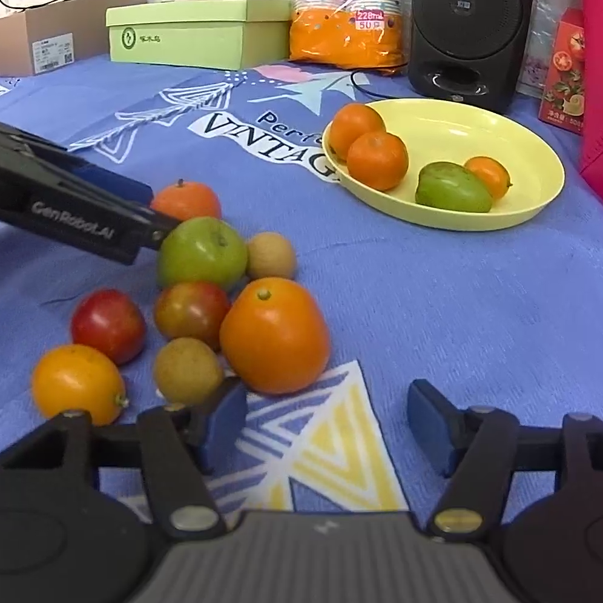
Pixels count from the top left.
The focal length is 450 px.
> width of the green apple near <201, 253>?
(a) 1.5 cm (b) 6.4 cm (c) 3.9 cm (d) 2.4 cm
(c) 3.9 cm
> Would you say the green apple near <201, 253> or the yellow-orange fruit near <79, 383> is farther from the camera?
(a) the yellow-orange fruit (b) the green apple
(b) the green apple
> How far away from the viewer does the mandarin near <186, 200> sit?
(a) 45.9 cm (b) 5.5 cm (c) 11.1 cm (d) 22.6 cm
(d) 22.6 cm
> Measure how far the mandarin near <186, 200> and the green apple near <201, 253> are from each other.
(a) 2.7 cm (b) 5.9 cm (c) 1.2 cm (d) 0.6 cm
(b) 5.9 cm
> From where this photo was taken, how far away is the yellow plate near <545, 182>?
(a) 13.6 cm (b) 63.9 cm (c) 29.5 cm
(c) 29.5 cm
